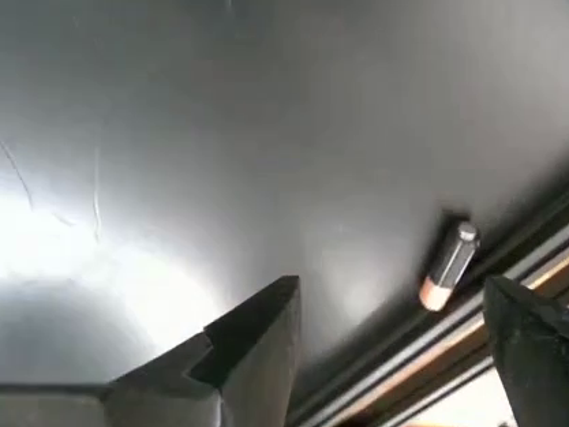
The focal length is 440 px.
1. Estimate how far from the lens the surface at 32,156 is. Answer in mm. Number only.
156
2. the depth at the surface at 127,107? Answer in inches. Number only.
5.7
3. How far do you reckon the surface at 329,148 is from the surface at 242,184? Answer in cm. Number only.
3.5
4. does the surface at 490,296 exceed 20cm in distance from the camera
Nope
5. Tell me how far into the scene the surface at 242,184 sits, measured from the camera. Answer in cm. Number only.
16.5
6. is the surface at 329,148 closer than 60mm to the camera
Nope
